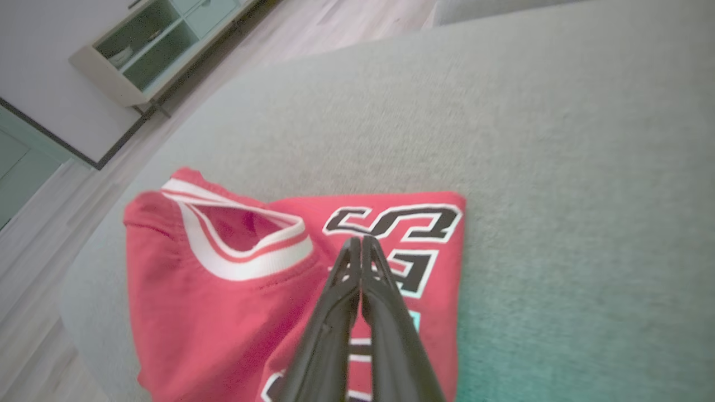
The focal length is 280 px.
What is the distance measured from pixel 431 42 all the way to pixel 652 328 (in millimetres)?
285

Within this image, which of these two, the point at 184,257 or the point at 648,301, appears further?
the point at 184,257

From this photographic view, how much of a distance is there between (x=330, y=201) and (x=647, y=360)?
15.9cm

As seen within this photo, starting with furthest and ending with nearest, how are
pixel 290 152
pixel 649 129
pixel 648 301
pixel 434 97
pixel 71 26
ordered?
pixel 71 26 → pixel 290 152 → pixel 434 97 → pixel 649 129 → pixel 648 301

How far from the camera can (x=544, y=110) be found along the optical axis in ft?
0.54

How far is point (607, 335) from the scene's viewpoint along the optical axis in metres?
0.10

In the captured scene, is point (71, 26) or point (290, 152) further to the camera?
point (71, 26)

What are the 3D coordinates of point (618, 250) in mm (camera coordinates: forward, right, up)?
(114, 111, -12)

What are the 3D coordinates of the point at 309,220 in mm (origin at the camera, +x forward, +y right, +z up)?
(162, -29, 2)

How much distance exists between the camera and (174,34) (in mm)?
1719

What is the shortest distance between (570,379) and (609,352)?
0.02m

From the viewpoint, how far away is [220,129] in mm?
367

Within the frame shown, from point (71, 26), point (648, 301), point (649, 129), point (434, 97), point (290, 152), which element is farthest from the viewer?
point (71, 26)

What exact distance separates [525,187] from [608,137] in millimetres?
51

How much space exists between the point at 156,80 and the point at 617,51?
219.5 cm

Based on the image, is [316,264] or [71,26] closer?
[316,264]

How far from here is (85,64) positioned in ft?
4.73

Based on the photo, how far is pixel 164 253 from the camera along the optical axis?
5.43 inches

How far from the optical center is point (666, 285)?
4.00 inches

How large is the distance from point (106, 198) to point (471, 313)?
1.86 metres

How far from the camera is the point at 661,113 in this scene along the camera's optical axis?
0.443 feet

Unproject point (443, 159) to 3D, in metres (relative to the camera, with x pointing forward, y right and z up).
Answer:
(0.177, 0.055, 0.041)

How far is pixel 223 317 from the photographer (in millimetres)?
126
